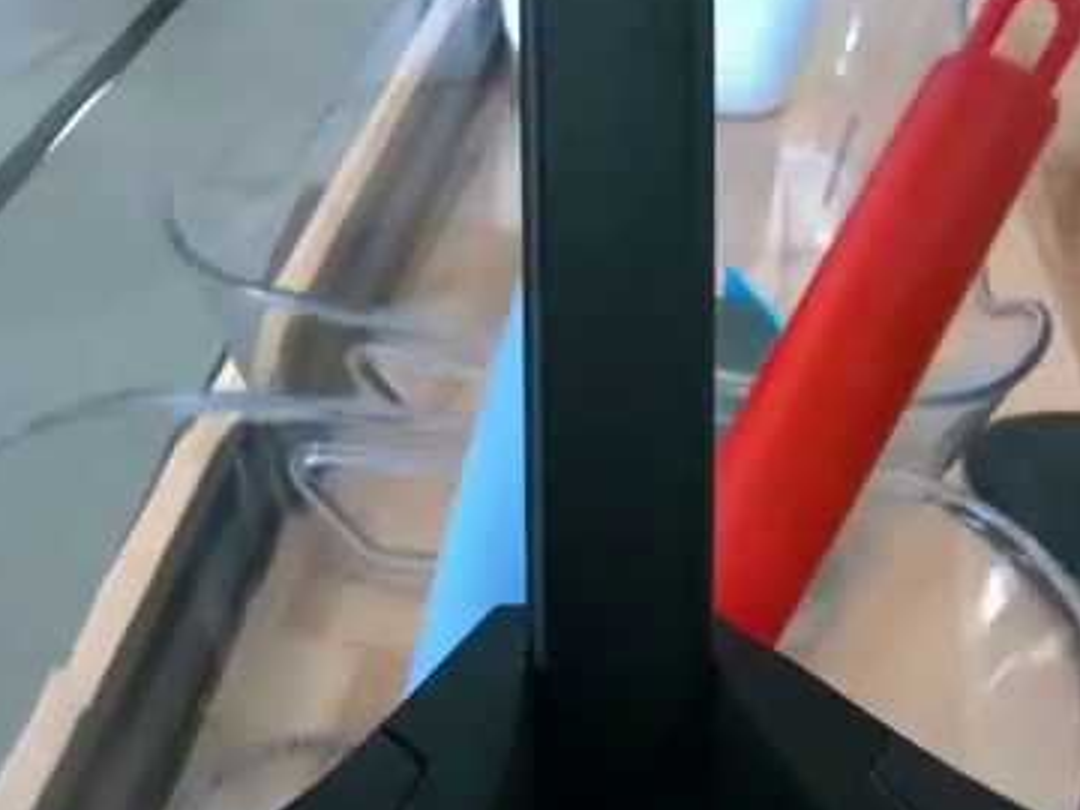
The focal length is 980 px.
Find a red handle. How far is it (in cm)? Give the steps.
Position in the image: (901, 265)
Edge pixels: (822, 258), (946, 326)
Size in pixels = √((946 − 822)² + (326 − 258)²) = 141 px
Actual size ≈ 2.1 cm
Distance from the camera = focal length × actual size / size in pixels = 980 × 2.1 / 141 = 14.6 cm
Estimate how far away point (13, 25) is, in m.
2.151
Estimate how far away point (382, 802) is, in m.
0.064
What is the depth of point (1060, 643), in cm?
25.2
